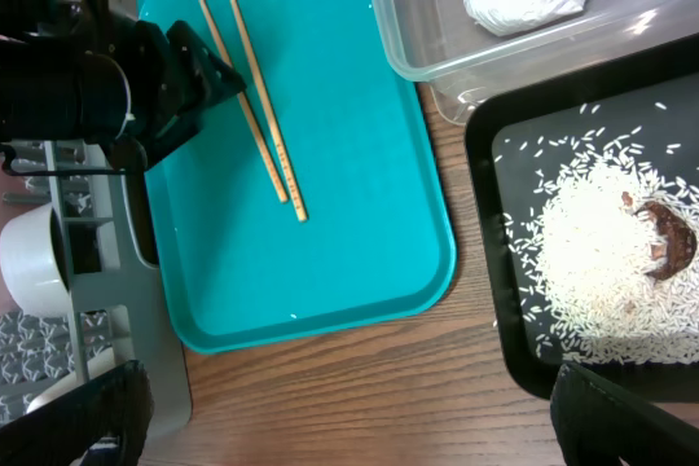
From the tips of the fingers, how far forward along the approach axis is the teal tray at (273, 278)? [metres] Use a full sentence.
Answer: The along-axis distance from the fingertips to the teal tray at (273, 278) works out to 0.263 metres.
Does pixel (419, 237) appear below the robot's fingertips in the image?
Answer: Nope.
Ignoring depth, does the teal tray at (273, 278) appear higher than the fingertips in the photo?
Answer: Yep.
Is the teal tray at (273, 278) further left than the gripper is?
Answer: Yep
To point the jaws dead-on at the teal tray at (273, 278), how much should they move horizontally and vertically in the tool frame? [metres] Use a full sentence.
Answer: To line the gripper up with the teal tray at (273, 278) in its own frame, it should move 0.072 metres left and 0.130 metres down.
